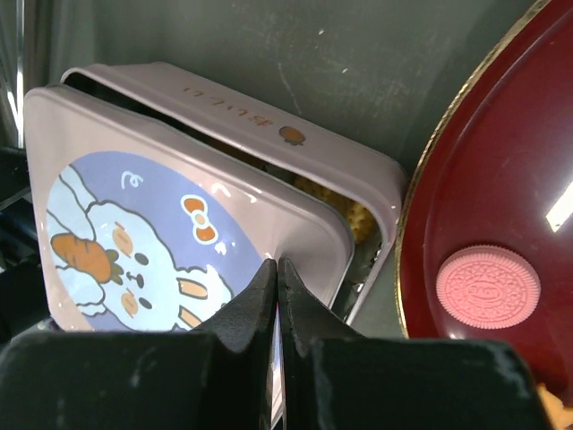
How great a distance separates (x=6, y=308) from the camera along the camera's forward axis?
321 mm

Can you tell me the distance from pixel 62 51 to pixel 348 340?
29.7cm

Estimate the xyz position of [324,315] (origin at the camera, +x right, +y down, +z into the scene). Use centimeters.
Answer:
(0.9, 2.4, 8.7)

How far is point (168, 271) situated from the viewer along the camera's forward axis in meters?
0.182

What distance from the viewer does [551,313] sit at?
16.6 cm

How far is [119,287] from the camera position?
209mm

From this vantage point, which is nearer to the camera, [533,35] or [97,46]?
[533,35]

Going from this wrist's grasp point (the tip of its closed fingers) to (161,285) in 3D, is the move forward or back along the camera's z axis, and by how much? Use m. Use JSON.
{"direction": "forward", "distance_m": 0.040}

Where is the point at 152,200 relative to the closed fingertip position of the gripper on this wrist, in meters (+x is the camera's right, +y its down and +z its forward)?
(-0.059, -0.028, 0.015)

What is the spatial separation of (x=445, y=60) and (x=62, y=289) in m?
0.266

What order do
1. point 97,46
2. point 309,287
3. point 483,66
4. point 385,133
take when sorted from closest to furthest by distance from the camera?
point 483,66, point 309,287, point 385,133, point 97,46

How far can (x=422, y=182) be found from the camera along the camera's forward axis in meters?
0.150

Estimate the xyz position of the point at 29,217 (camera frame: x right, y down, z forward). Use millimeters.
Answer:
(-269, -1, 364)

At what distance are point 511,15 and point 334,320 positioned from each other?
0.443ft

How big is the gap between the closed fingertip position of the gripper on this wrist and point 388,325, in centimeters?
10.6

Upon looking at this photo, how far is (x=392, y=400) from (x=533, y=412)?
0.012 metres

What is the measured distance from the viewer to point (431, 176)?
0.157 metres

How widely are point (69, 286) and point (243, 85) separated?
174 millimetres

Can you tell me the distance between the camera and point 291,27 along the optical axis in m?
0.170

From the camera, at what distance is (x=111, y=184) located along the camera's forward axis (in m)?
0.172

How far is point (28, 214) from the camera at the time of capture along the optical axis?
0.363 meters

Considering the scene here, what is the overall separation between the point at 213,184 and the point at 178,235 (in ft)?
0.124

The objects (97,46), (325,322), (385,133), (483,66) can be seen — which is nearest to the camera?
(325,322)

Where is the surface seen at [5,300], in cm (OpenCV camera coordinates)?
(-26.2, 7.7, 32.3)

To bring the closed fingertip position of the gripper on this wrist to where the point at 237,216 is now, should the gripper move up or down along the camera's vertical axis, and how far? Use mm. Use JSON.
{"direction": "up", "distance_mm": 21}

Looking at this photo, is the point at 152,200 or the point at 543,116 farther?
the point at 152,200

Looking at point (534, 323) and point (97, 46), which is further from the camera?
point (97, 46)
